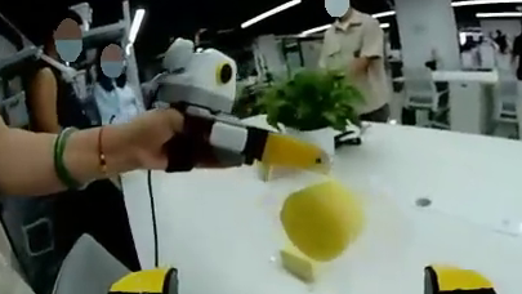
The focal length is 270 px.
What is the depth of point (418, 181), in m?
0.707
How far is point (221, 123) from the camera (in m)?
0.236
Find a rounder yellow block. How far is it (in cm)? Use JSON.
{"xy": [321, 217], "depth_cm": 23.9}
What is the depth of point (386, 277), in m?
0.409
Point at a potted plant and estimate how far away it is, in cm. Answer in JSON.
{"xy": [313, 103], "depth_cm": 86.5}
